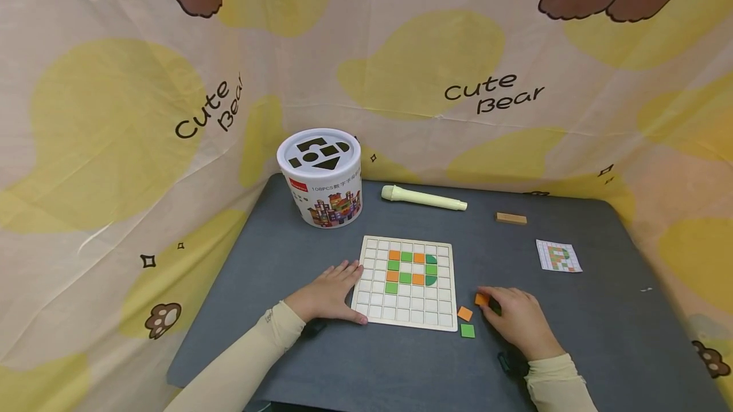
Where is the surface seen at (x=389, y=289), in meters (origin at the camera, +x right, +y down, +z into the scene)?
(0.052, 0.209, 0.611)

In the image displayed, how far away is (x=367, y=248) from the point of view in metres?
0.677

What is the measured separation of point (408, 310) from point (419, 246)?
0.574ft

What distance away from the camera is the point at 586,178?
2.289 feet

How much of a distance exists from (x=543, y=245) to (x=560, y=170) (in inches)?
8.37

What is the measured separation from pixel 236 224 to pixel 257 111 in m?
0.319

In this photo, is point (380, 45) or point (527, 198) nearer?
point (380, 45)

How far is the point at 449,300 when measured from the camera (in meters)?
0.590

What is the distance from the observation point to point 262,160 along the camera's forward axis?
750 mm

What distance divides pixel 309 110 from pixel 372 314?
524mm

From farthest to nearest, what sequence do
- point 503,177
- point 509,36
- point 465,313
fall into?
point 503,177 → point 465,313 → point 509,36

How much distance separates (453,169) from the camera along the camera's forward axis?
715 mm

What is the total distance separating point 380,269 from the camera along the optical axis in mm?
641

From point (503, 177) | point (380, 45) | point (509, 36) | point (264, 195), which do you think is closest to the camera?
point (509, 36)

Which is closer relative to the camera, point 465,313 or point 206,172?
point 206,172

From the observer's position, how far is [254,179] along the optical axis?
736 mm

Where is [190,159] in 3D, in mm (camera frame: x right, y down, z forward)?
(-307, -90, 476)

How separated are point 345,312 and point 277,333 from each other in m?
0.130

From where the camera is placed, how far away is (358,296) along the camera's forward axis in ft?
1.963

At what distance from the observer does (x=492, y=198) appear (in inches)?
30.35

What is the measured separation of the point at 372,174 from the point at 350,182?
0.179 metres

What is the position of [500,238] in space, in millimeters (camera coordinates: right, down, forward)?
(347, 92, 695)

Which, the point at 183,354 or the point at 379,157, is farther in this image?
the point at 379,157
